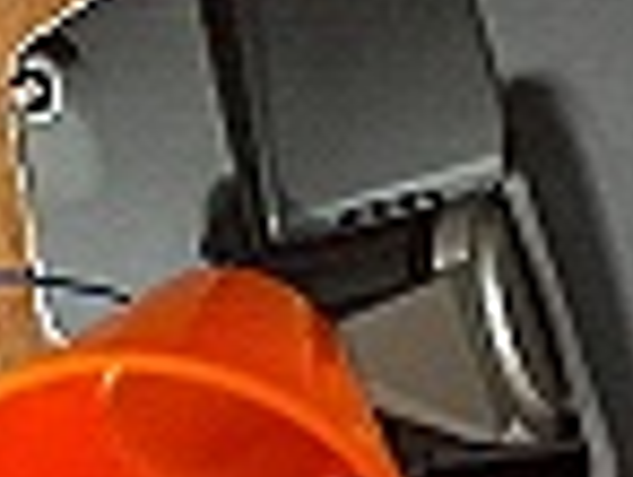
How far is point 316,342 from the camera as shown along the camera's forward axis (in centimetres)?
14.0

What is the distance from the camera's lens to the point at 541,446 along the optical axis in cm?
42.0

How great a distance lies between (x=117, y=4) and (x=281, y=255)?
264mm

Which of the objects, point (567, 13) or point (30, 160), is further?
point (30, 160)

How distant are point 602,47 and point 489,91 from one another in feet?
0.24

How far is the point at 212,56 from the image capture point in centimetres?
55.7

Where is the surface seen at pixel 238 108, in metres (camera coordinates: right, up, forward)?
(-0.057, 0.095, 0.564)

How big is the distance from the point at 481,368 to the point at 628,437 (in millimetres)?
115

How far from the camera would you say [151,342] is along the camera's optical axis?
11.3 centimetres

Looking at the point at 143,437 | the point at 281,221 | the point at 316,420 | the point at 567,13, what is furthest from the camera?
the point at 281,221

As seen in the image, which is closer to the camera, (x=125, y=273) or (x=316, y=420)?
(x=316, y=420)

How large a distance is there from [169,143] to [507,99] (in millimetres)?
252

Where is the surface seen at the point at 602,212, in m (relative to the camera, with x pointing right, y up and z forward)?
(0.156, 0.015, 0.443)

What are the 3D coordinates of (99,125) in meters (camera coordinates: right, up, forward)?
(-0.173, 0.090, 0.610)

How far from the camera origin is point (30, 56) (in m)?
0.63

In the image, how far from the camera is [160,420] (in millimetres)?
152

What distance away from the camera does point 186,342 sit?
11.3 cm

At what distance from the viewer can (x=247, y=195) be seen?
0.56 meters

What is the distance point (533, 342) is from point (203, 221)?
0.26 m

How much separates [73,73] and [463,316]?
16.04 inches

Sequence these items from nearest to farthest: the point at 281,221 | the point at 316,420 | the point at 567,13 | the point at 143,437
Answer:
the point at 316,420 < the point at 143,437 < the point at 567,13 < the point at 281,221

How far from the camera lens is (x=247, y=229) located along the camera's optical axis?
1.815ft

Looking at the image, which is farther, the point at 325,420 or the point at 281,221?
the point at 281,221
